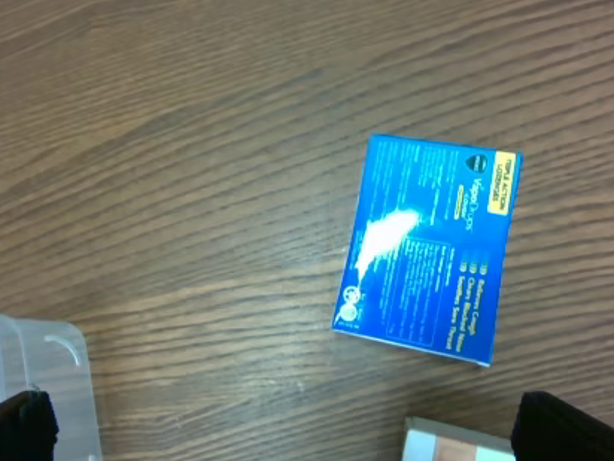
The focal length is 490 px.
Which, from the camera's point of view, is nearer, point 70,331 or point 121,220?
point 70,331

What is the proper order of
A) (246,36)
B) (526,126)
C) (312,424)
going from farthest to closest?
(246,36)
(526,126)
(312,424)

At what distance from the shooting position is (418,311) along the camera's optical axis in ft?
0.851

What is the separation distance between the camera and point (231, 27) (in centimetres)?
33.4

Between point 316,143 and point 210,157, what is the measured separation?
7.0 centimetres

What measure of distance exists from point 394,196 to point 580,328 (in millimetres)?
126

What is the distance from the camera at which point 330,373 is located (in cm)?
28.2

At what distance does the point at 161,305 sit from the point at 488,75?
24.9 cm

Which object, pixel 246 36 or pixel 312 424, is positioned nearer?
pixel 312 424

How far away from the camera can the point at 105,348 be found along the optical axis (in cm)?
30.0

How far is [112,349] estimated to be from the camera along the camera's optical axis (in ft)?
0.982

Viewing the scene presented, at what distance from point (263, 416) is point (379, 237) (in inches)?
4.92

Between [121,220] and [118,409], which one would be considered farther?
[121,220]

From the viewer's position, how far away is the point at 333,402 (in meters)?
0.279

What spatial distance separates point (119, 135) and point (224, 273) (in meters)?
0.124

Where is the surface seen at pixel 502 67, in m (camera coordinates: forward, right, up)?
(0.307, 0.120, 0.100)

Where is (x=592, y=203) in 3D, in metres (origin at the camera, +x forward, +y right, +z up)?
(0.285, 0.162, 0.015)

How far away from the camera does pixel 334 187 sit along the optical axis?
0.998ft

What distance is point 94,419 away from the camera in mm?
289

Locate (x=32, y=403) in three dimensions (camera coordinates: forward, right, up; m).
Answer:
(0.086, -0.051, -0.032)

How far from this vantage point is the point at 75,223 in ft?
1.047

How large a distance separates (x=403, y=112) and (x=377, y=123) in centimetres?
1.7

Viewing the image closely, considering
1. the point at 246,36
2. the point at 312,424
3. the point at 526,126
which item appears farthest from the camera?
the point at 246,36
